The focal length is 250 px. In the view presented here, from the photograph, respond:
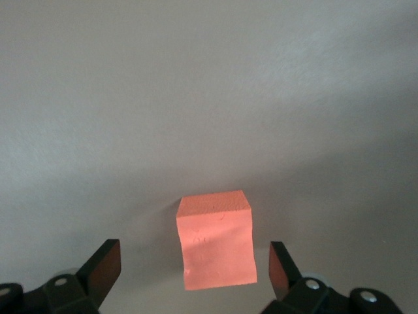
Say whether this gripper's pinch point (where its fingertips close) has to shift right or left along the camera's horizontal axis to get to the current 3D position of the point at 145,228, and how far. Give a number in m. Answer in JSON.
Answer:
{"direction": "left", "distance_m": 0.055}

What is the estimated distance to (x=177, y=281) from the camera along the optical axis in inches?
10.16

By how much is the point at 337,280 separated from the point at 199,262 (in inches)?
6.29

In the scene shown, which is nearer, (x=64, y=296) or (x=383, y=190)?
(x=64, y=296)

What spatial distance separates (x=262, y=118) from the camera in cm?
23.9

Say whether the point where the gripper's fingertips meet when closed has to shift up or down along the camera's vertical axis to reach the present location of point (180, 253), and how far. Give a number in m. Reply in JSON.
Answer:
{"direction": "down", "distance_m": 0.032}

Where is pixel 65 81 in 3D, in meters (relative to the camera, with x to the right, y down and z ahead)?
(-0.135, -0.072, 0.232)

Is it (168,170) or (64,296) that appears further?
(168,170)

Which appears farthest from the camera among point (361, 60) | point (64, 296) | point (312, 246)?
point (312, 246)

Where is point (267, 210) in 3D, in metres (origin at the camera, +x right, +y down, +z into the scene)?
(0.056, 0.050, 0.250)

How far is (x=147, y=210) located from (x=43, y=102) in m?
0.14

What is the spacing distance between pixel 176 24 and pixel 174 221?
0.603 ft

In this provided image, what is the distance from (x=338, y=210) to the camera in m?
0.25

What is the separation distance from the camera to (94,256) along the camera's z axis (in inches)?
4.97

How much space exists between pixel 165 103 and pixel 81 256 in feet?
0.58

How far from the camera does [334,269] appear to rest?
0.26m

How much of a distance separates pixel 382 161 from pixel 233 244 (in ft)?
0.56

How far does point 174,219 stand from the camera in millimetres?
250

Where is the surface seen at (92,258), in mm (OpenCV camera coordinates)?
(-59, 49, 125)

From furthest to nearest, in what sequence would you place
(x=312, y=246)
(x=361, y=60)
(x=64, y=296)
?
(x=312, y=246), (x=361, y=60), (x=64, y=296)

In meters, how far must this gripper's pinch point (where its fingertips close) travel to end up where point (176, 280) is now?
0.11

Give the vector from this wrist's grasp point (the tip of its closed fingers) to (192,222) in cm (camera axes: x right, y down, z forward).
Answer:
(-0.4, -1.4, 2.8)

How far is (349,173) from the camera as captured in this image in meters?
0.25

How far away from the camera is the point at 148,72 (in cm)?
23.2

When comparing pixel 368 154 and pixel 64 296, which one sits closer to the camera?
pixel 64 296

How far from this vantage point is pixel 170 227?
0.25m

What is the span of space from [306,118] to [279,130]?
0.03 metres
